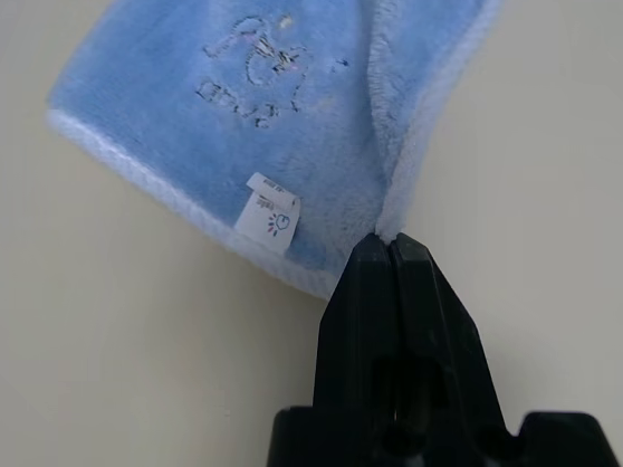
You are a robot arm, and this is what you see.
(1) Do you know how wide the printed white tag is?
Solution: 2.0cm.
